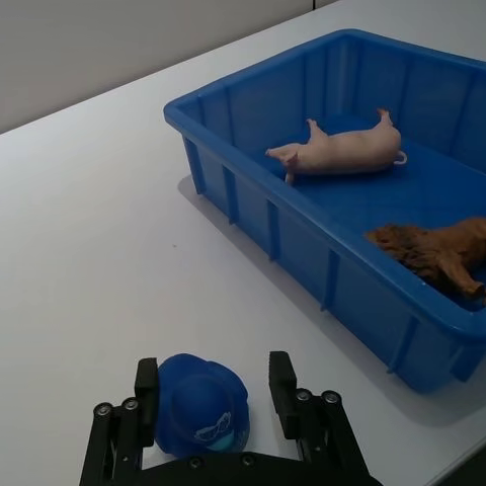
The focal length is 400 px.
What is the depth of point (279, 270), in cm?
25.2
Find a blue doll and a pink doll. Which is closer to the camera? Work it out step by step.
Blue doll: pixel (200, 402), depth ≈ 15.5 cm
Pink doll: pixel (341, 152), depth ≈ 27.9 cm
Compare the depths: 15.5 < 27.9
Answer: blue doll
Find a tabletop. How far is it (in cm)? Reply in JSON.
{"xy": [19, 263], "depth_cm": 29.6}
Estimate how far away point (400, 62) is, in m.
0.287
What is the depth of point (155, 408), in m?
0.157
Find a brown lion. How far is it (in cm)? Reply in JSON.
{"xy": [438, 248], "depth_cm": 19.7}
